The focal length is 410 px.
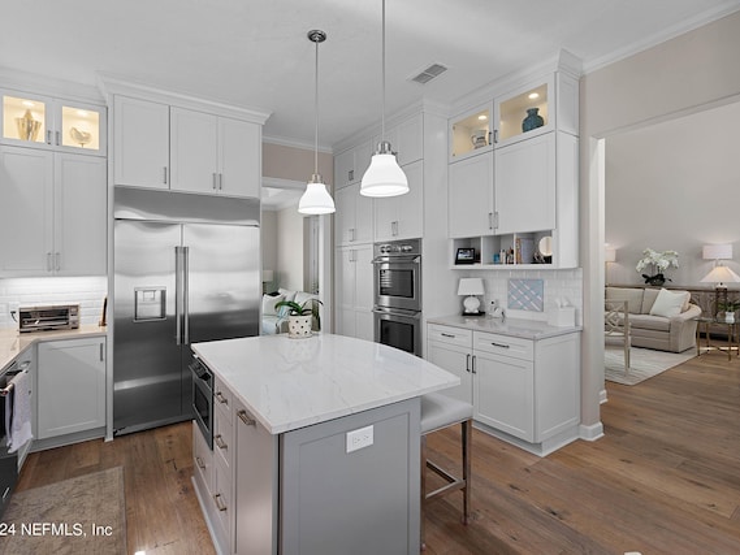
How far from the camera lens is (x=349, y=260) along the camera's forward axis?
16.1 ft

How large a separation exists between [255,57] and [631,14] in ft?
8.23

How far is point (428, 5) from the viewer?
238 centimetres

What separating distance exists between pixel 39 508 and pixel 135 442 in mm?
904

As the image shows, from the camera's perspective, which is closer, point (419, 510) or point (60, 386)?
point (419, 510)

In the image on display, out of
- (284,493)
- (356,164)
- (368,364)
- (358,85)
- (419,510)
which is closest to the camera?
(284,493)

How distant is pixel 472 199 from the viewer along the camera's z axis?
365cm

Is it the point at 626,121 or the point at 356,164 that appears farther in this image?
the point at 356,164

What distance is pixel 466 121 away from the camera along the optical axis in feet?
12.5

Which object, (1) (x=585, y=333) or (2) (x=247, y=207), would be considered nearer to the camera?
(1) (x=585, y=333)

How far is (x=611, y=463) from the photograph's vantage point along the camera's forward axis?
276 cm

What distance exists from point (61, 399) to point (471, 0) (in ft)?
13.1

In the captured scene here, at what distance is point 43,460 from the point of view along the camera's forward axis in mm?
3014

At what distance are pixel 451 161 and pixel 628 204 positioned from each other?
634 cm

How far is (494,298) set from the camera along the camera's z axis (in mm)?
3892

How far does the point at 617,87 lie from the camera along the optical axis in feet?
9.61

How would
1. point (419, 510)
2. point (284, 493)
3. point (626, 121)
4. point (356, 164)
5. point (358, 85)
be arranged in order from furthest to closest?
point (356, 164) > point (358, 85) > point (626, 121) > point (419, 510) > point (284, 493)

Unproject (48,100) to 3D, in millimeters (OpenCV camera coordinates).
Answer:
(-2564, -1415, 3345)

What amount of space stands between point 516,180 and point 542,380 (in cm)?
158

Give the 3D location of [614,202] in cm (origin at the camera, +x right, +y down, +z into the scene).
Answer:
(523, -161, 846)

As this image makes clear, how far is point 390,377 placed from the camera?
1802 mm

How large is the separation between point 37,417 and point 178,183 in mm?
2071

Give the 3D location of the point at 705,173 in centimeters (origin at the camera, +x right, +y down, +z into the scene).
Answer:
(604, -187, 706)
